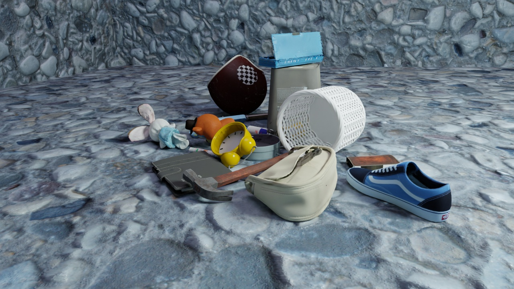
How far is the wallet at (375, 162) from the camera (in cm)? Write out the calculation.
Endpoints: (347, 164), (398, 161)
Actual size ≈ 13.5 cm
Apparent size = √((398 − 347)² + (164 − 161)²) = 51 px
Focal length ≈ 370 px
Distance = focal length × actual size / apparent size = 370 × 13.5 / 51 = 97.9 cm
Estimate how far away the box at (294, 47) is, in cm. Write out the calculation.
Endpoints: (258, 58), (323, 55)
Actual size ≈ 21.8 cm
Apparent size = √((323 − 258)² + (58 − 55)²) = 65 px
Distance = focal length × actual size / apparent size = 370 × 21.8 / 65 = 124.1 cm
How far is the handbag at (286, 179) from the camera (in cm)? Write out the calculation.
Endpoints: (244, 182), (337, 182)
Actual size ≈ 20.2 cm
Apparent size = 337 − 244 = 93 px
Distance = focal length × actual size / apparent size = 370 × 20.2 / 93 = 80.4 cm
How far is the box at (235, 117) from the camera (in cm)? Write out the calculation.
Endpoints: (190, 135), (246, 115)
Actual size ≈ 20.7 cm
Apparent size = √((246 − 190)² + (135 − 115)²) = 59 px
Distance = focal length × actual size / apparent size = 370 × 20.7 / 59 = 129.8 cm
